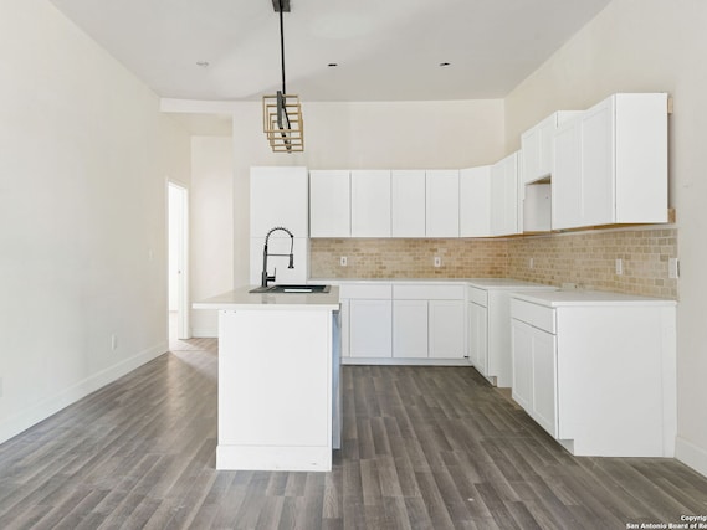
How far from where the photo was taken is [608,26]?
343cm

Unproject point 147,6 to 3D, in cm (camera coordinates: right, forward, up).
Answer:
(-153, 337, 192)

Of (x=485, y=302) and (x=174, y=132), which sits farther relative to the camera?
(x=174, y=132)

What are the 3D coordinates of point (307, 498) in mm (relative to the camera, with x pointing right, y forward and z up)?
(-225, 2241, -1138)

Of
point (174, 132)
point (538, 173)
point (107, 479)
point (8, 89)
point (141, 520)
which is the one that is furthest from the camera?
point (174, 132)

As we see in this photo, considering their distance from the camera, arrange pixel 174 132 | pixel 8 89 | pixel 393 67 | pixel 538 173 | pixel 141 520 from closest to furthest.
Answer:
pixel 141 520 < pixel 8 89 < pixel 538 173 < pixel 393 67 < pixel 174 132

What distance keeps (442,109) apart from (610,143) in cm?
309

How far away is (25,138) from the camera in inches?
121

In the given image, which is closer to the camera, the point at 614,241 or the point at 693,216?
the point at 693,216

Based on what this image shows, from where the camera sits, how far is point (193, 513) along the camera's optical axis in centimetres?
209

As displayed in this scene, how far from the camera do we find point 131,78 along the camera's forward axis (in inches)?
183

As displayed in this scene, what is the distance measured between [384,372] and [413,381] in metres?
0.42

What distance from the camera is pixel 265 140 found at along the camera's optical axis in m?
5.56

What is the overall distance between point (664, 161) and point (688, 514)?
6.05 ft

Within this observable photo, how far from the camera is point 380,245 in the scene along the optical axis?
5560 mm

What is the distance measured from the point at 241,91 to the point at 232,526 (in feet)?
14.6

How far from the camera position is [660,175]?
107 inches

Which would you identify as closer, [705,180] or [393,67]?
[705,180]

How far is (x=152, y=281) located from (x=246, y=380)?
319 cm

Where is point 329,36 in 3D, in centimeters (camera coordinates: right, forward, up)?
(-20, 385, 191)

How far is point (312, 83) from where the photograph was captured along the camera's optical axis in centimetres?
492

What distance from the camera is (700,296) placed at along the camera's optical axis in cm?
256

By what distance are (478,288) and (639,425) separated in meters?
1.97
